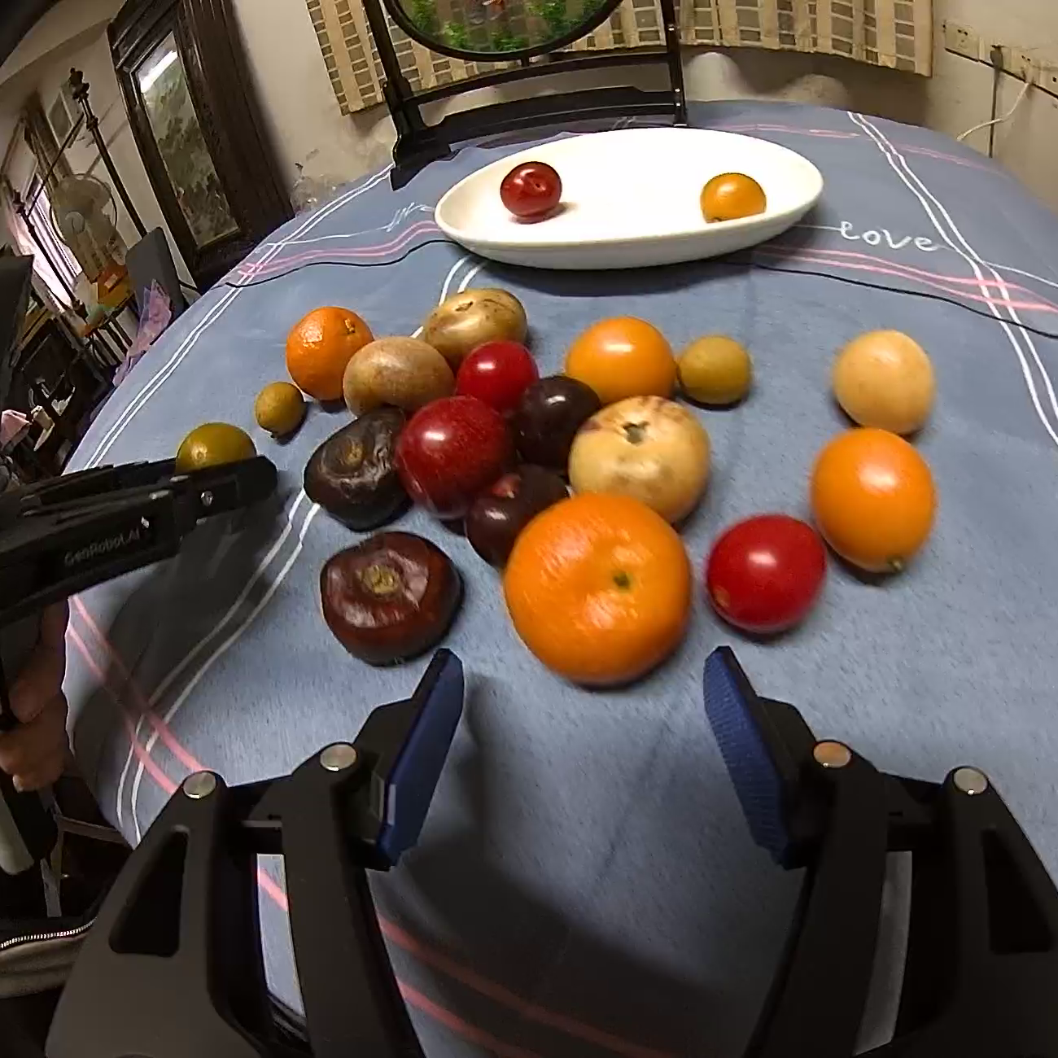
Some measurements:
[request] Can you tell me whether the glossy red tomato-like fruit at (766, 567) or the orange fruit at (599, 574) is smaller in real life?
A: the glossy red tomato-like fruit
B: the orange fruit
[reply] A: the glossy red tomato-like fruit
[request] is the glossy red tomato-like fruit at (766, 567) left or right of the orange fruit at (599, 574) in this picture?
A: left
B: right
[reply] B: right
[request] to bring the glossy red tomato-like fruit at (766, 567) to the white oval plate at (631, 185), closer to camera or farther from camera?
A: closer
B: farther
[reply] B: farther
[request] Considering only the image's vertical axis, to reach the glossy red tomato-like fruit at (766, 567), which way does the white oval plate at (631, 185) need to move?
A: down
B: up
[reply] A: down
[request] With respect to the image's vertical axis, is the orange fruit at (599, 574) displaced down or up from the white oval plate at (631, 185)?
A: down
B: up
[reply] A: down
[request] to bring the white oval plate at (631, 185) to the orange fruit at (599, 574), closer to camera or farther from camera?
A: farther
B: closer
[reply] B: closer
